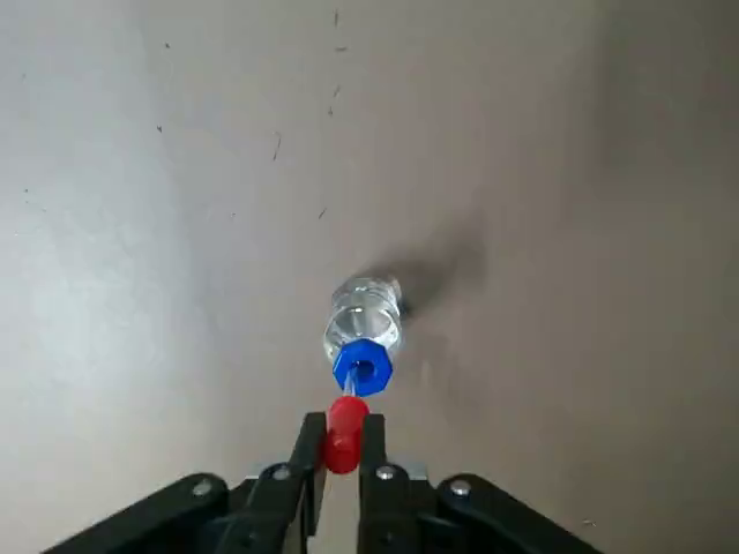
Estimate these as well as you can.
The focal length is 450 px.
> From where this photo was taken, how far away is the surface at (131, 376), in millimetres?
about 385 millimetres
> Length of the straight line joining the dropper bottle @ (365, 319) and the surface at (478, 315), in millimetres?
about 117 millimetres
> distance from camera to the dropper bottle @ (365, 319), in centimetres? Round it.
about 30 centimetres
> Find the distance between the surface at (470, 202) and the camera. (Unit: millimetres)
about 342 millimetres
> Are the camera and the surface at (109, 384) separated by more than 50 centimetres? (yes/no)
no
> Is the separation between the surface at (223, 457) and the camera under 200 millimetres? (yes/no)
no
